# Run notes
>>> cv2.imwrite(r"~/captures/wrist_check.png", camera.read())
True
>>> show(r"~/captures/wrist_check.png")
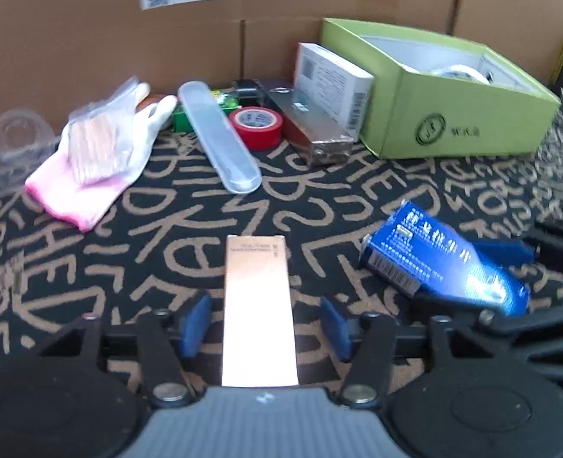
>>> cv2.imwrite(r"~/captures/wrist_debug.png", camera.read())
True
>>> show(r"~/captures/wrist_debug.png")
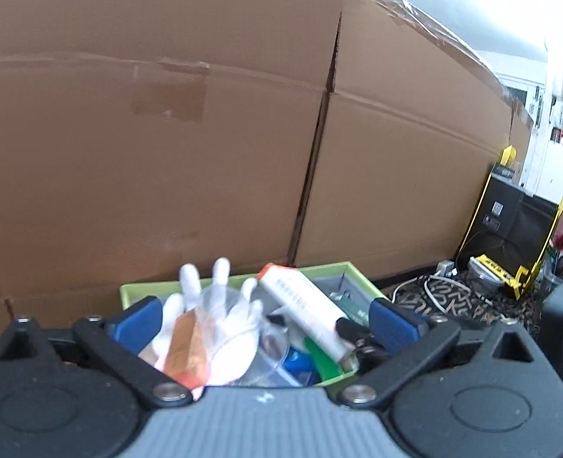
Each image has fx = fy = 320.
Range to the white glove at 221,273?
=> approximately 32.0 centimetres
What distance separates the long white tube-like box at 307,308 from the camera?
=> approximately 27.8 centimetres
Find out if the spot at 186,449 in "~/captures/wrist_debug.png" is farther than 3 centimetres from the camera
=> yes
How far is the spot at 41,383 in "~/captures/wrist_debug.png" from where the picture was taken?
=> approximately 5.0 centimetres
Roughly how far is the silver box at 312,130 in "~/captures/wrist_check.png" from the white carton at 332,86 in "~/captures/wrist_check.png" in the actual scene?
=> approximately 6.0 centimetres
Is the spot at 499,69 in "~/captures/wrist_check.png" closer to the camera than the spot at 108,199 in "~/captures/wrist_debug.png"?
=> no
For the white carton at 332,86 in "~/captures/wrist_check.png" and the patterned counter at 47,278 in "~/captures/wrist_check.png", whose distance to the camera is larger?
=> the white carton
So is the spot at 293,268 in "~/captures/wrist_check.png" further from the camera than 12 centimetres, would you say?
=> yes
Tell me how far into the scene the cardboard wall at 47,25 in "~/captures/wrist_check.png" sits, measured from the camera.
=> approximately 18.6 centimetres
